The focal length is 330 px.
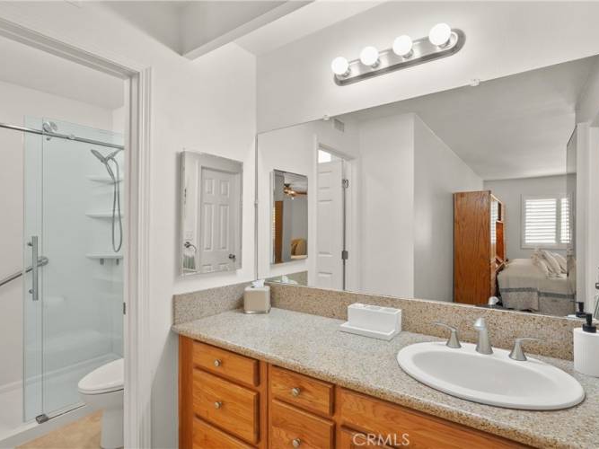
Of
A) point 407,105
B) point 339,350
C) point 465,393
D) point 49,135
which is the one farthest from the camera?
point 49,135

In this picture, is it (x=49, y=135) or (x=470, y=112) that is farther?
(x=49, y=135)

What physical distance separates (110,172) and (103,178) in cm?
7

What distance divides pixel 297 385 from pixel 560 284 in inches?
40.6

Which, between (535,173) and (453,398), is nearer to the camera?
(453,398)

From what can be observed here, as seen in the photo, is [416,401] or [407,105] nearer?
[416,401]

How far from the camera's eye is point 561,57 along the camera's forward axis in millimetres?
1202

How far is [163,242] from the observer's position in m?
1.59

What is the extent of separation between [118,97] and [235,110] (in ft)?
4.63

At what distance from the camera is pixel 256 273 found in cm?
206

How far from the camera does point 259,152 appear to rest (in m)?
2.07

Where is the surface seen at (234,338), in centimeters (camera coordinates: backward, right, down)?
(-140, -28, 49)

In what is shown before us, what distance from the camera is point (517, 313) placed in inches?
50.0

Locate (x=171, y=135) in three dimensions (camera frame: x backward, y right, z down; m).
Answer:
(-1.62, -0.63, -0.44)

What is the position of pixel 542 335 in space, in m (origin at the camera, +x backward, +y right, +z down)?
(-1.21, 0.87, 0.40)

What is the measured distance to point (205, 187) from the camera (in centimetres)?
176

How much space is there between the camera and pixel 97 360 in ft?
8.87

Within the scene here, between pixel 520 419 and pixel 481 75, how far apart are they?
1.22m

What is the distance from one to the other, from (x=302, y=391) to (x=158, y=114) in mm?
1363

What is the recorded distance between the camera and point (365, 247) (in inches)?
65.5

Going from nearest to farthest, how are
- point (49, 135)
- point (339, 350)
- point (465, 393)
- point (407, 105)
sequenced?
point (465, 393) → point (339, 350) → point (407, 105) → point (49, 135)

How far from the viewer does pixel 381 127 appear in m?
1.62

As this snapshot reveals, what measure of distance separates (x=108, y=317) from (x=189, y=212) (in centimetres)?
178
